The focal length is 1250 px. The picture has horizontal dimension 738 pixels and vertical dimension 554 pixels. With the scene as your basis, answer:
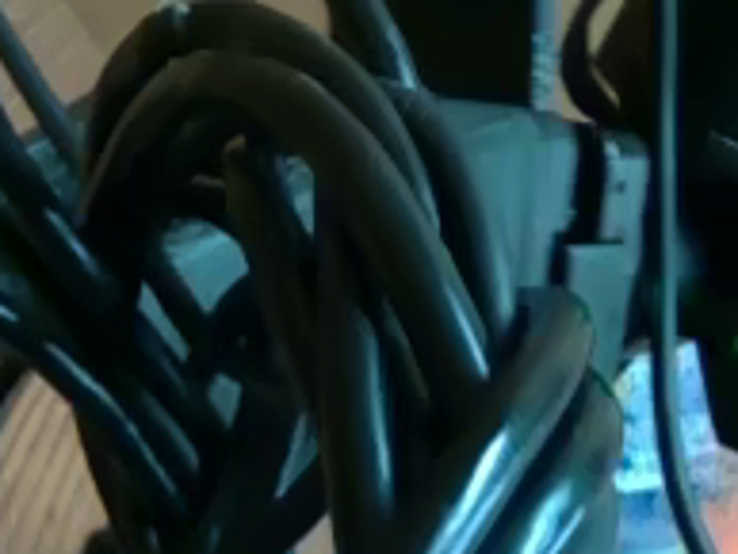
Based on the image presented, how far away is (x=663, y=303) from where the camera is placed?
0.274m

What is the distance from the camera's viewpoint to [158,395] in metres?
0.157

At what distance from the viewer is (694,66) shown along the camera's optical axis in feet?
0.899

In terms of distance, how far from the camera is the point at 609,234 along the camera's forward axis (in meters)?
0.216

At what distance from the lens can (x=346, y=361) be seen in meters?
0.090

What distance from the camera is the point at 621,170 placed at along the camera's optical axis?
0.213 m

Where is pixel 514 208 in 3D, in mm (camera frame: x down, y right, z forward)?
(-10, 23, 196)

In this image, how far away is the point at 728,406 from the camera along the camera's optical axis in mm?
302

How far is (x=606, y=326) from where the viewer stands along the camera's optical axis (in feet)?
0.721

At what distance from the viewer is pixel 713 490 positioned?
1023 millimetres
